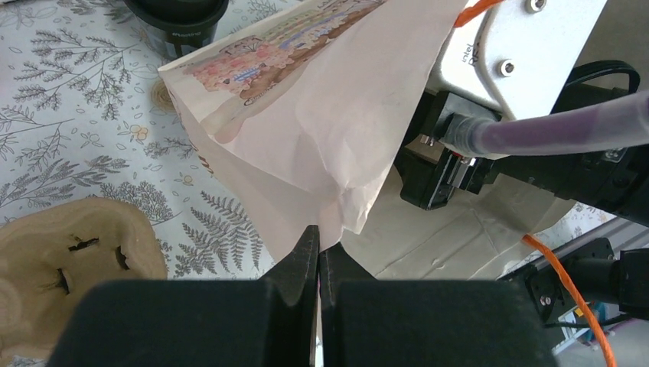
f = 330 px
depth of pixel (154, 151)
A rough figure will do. roughly 34 centimeters
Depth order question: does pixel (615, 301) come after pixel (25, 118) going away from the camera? yes
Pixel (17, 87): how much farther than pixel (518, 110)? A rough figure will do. roughly 20 centimeters
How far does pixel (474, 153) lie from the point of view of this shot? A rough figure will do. roughly 10 centimeters
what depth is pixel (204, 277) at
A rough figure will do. roughly 33 centimeters
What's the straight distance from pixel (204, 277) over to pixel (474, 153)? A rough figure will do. roughly 31 centimeters
